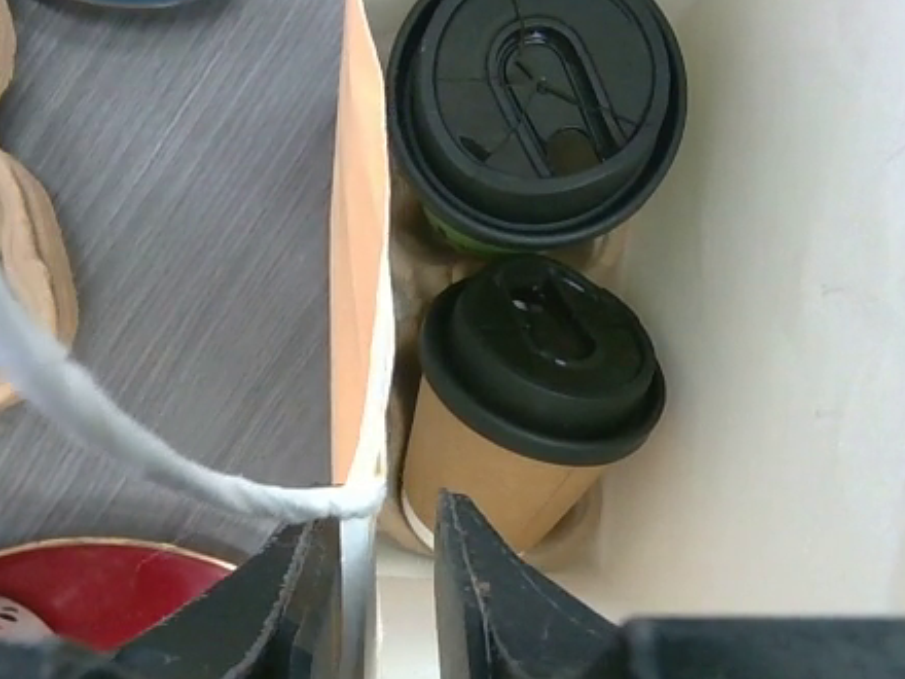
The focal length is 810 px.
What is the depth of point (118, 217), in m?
0.361
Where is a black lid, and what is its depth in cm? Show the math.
Location: (535, 356)
Edges: (439, 298), (651, 428)
Size in pixels = √((651 − 439)² + (428 − 298)²) = 249 px
Real size ≈ 8.4 cm
Depth = focal length × real size ÷ size in pixels = 810 × 8.4 ÷ 249 = 27.3 cm
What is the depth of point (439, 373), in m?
0.266
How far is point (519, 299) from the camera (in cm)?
27.9
